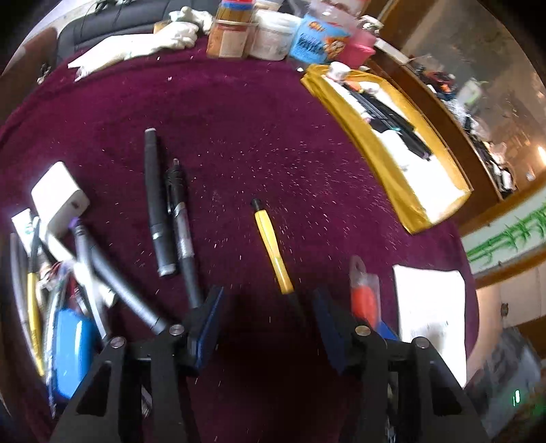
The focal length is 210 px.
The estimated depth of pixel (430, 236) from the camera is 24.3 cm.
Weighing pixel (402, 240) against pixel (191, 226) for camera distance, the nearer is pixel (191, 226).
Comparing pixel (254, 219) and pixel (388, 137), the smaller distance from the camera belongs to pixel (254, 219).
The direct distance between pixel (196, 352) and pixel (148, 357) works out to 2.1 cm.
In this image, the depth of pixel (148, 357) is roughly 6.3 cm.
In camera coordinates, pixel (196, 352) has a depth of 6.8 cm.
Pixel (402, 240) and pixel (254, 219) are 18.4 cm apart.
